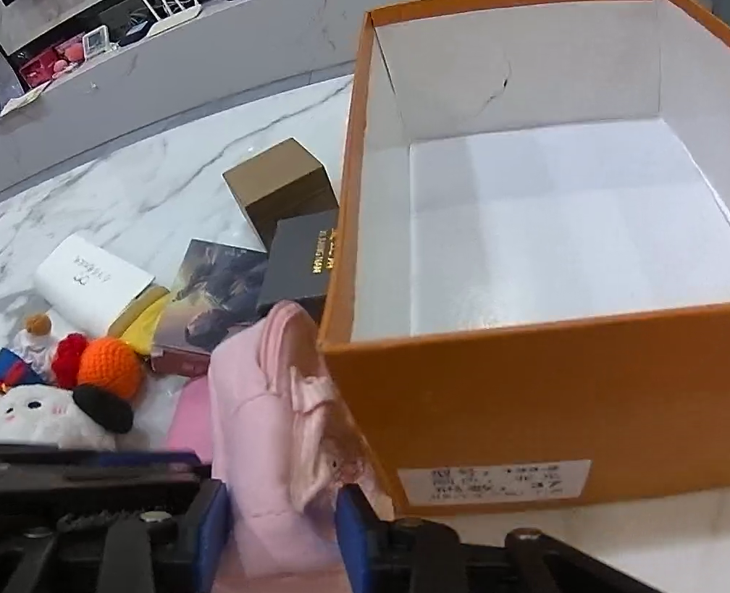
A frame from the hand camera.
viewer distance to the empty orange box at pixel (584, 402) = 0.142 m
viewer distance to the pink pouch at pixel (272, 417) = 0.136 m
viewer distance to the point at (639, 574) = 0.170 m
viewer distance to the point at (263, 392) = 0.142 m
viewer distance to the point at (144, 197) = 0.478 m
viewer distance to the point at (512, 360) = 0.132 m
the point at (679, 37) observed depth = 0.281 m
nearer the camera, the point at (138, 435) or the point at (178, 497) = the point at (178, 497)
